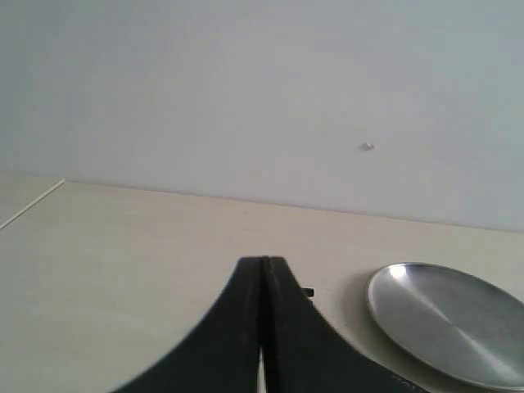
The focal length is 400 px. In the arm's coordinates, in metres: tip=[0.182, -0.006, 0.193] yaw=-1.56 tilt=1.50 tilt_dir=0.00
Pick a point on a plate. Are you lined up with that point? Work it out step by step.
Plate: at (457, 322)
Where the gripper would land if lowered straight down: below the image
Error right in the image ~ 0.247 m
Error up in the image ~ 0.256 m
Image right, in the arm's axes = (cos(yaw), sin(yaw)) = (cos(-1.56), sin(-1.56)) = (0.011, -1.000)
Image up, in the arm's axes = (-sin(yaw), cos(yaw)) = (1.000, 0.011)
Move = error right * image right + error up * image up = 0.247 * (0.011, -1.000) + 0.256 * (1.000, 0.011) = (0.259, -0.244) m
New position = tip + move = (0.182, -0.006) + (0.259, -0.244) = (0.441, -0.250) m
Length of the move = sqrt(0.259**2 + (-0.244)**2) = 0.356 m
Lined up (within 0.02 m)? 0.356 >= 0.02, so no
